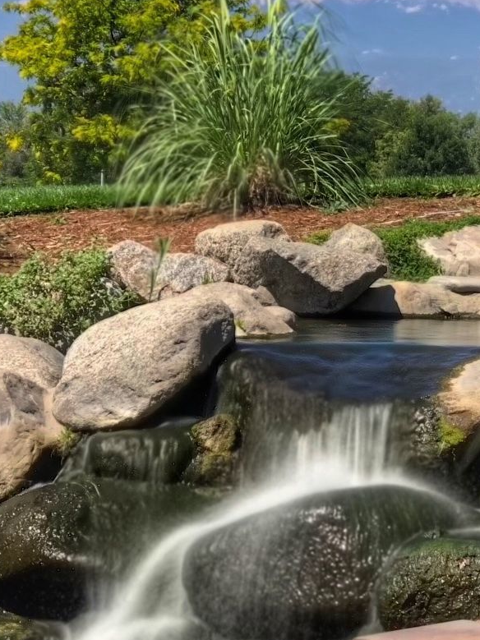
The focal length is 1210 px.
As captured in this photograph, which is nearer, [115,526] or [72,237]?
[115,526]

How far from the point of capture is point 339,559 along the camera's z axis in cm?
588

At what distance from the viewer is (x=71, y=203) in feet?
43.9

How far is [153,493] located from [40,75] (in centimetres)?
2272

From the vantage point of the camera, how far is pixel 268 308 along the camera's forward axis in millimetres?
9496

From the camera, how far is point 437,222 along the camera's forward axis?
39.0ft

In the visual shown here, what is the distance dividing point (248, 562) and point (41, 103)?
25206 mm

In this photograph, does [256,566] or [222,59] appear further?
[222,59]

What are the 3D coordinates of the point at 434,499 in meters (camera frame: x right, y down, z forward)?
(1.02, 0.93, 6.35)

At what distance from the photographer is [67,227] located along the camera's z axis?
11.9 m

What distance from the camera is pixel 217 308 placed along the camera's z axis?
766cm

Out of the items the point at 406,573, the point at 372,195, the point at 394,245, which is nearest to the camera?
the point at 406,573

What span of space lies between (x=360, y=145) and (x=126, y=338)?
65.9ft

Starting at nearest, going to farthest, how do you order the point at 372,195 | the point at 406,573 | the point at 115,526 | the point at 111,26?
the point at 406,573 < the point at 115,526 < the point at 372,195 < the point at 111,26

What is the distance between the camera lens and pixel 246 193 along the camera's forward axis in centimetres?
1250

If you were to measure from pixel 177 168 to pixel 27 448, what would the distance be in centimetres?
584

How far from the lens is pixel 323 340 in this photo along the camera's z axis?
8.65m

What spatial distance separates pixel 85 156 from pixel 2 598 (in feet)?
78.6

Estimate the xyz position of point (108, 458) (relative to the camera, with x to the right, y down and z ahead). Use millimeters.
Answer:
(-765, 810, 7186)

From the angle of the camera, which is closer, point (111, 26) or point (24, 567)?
point (24, 567)

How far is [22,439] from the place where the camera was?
7.39 meters

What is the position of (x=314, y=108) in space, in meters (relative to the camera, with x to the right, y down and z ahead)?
(0.79, -2.26, 12.78)

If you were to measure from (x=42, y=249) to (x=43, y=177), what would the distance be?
2071 cm
